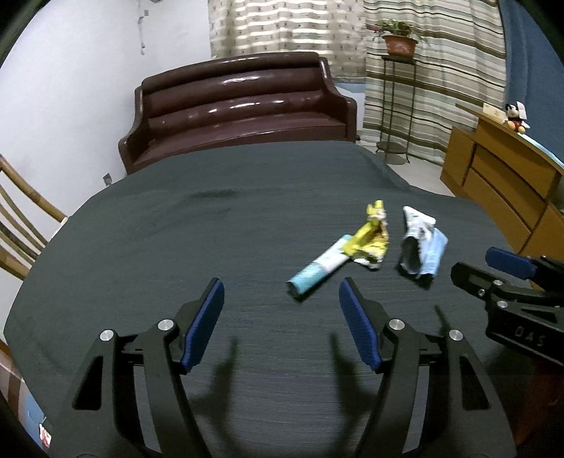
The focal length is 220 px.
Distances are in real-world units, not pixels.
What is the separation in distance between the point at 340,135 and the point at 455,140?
36.35 inches

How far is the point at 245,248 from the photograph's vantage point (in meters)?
0.217

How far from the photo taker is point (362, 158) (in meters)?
0.421

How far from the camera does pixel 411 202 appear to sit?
0.257 m

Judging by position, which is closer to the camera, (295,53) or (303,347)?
(303,347)

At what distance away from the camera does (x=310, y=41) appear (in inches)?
59.29

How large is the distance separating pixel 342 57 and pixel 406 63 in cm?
68.9

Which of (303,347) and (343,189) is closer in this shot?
(303,347)

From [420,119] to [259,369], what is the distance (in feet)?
7.043

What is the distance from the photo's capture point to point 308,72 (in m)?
1.647

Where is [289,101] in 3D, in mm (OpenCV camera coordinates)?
(57, -1120, 1698)

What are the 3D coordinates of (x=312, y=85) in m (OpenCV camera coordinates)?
(0.280, -1.344, 1.720)

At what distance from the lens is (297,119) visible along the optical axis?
1.609 metres

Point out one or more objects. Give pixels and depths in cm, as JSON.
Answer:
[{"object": "crumpled yellow wrapper", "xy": [370, 239], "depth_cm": 19.8}, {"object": "light blue tube", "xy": [317, 269], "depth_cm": 17.3}, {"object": "brown sofa", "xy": [239, 109], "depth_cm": 165.1}, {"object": "dark tablecloth", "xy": [176, 246], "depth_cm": 22.4}]

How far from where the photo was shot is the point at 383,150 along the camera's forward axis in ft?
5.366

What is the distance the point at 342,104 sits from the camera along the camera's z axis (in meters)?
1.473

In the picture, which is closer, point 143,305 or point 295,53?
point 143,305

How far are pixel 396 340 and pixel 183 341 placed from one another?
0.256ft
